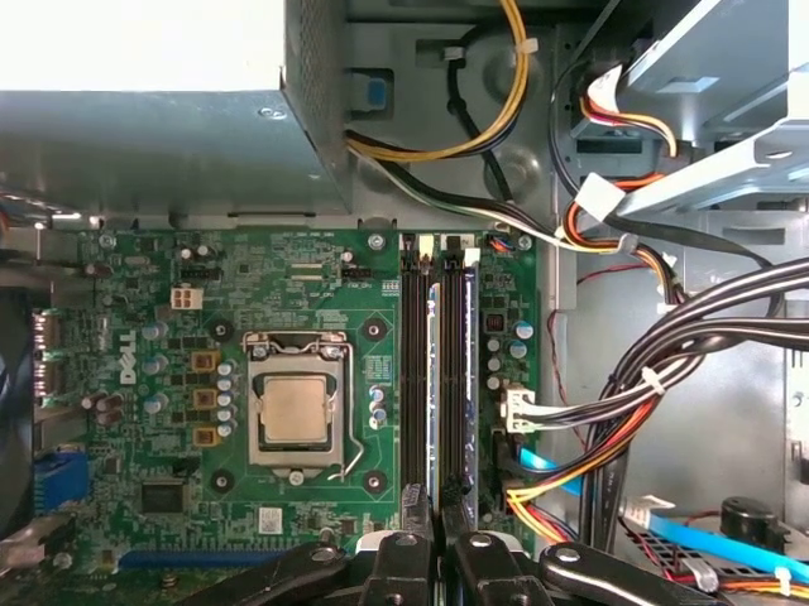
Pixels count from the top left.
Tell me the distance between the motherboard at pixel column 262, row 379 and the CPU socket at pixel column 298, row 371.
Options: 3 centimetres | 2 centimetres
2 centimetres
